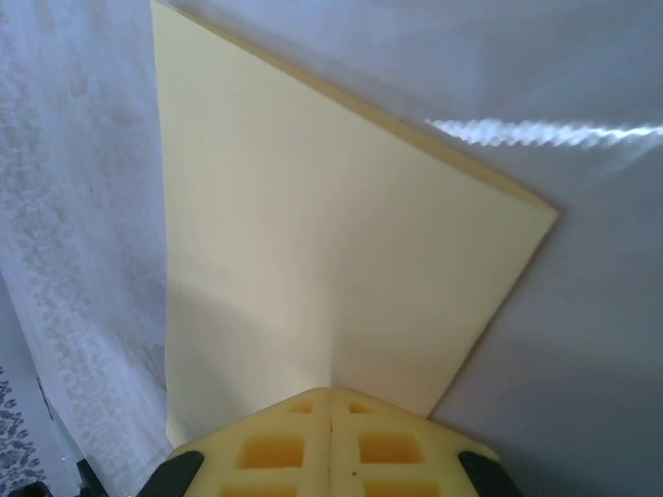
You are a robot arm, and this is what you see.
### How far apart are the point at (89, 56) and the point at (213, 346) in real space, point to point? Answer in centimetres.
They're about 10.4 cm apart.

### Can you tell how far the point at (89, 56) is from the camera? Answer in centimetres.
Its depth is about 13.3 cm.

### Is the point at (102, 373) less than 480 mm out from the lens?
yes

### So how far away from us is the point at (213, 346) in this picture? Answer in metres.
Depth: 0.131 m.

